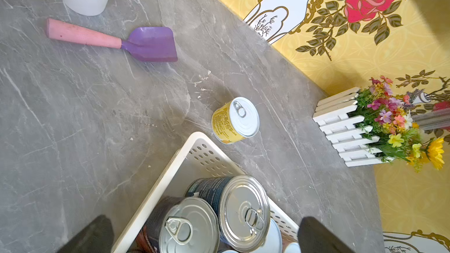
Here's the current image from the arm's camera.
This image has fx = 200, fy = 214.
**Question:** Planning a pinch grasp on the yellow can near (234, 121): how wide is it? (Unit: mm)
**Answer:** Probably around 93 mm.

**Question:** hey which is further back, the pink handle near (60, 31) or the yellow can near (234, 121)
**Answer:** The farther one is the yellow can.

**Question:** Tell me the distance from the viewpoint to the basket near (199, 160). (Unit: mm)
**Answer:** Depth: 340 mm.

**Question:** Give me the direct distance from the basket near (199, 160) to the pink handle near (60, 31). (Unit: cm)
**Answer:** Straight line: 28 cm.

